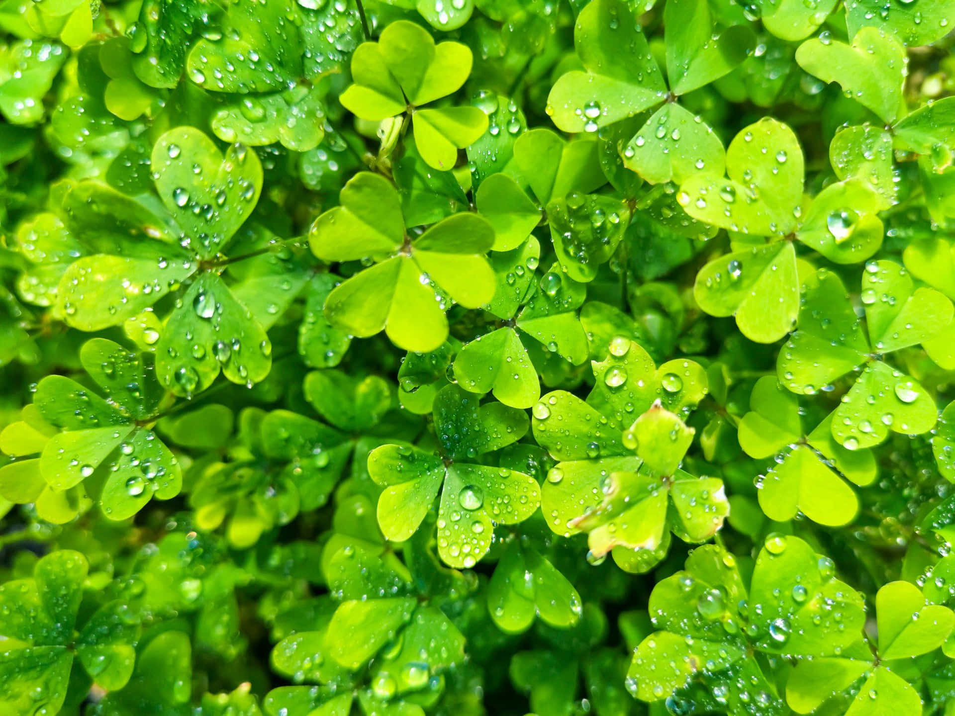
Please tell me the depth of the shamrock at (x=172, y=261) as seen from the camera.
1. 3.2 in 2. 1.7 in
1. 3.2 in
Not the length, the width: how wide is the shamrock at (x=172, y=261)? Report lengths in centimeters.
2.6 cm.
